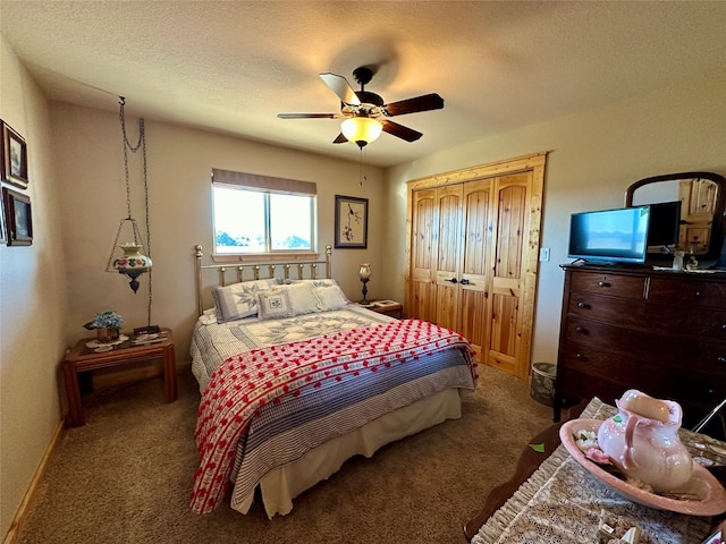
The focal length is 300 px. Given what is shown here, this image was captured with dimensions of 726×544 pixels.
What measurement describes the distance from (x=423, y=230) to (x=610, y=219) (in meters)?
2.12

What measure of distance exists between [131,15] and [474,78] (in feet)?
6.64

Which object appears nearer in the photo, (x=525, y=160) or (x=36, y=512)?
(x=36, y=512)

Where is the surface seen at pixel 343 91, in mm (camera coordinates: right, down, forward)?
(-111, -1011, 1676)

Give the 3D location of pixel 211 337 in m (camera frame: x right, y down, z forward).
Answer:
(-1.25, 0.54, 2.48)

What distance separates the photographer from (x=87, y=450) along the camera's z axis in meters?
1.97

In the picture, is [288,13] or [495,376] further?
[495,376]

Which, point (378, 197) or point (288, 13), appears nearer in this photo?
point (288, 13)

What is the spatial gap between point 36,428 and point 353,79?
9.77 ft

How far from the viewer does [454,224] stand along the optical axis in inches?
143

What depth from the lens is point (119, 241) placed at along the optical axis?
280 centimetres

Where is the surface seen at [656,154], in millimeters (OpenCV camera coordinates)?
(2170, -869, 2221)

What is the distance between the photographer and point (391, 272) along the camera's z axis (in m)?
4.58

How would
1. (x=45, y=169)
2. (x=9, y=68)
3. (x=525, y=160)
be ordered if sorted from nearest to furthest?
(x=9, y=68), (x=45, y=169), (x=525, y=160)

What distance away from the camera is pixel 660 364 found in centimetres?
183

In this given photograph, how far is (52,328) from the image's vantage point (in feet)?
7.29

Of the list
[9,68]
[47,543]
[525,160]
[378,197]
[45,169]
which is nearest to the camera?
[47,543]

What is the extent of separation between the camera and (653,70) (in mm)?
1937

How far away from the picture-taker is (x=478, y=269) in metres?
3.42

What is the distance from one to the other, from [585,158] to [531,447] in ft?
8.33

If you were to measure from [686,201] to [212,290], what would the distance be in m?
3.97

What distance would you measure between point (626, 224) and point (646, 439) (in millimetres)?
1724

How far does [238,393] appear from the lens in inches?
60.9
